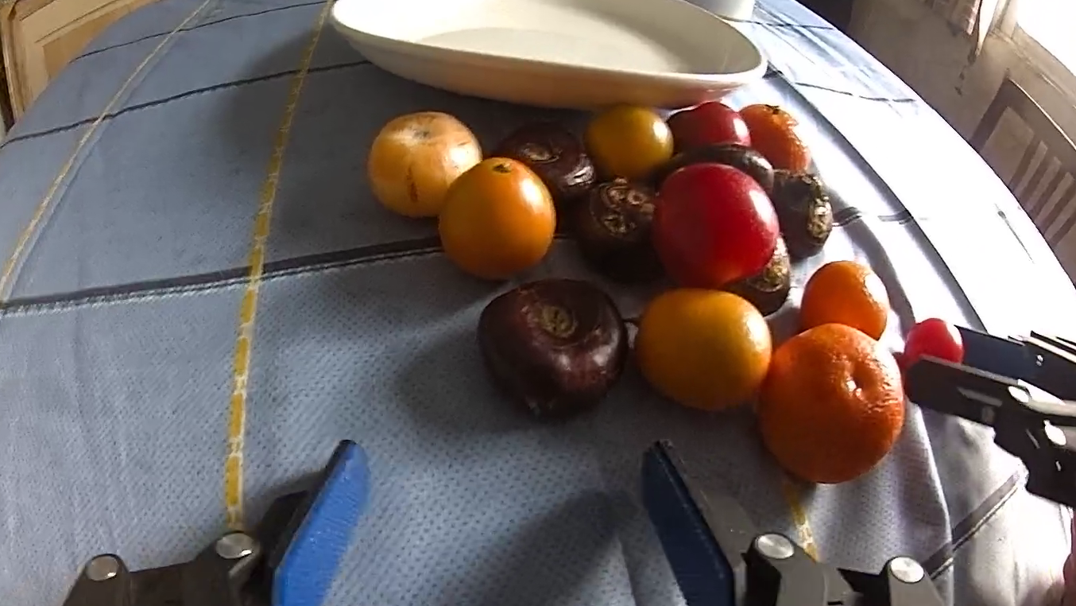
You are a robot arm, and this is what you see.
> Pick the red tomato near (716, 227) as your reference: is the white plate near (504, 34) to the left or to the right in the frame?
left
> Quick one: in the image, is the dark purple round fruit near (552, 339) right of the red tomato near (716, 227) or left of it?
left
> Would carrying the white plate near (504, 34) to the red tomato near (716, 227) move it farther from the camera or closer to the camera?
closer
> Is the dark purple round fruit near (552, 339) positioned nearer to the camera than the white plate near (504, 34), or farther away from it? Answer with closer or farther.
closer
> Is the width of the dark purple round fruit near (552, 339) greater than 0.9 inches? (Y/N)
Y
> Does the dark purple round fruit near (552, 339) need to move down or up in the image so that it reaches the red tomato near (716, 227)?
up
